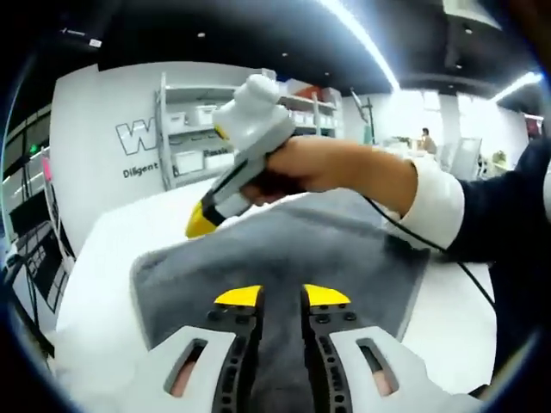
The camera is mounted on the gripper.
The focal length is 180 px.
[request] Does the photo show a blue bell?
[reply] no
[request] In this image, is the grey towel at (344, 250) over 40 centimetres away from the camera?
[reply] no
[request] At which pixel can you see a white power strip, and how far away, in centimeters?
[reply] There isn't a white power strip in this view.
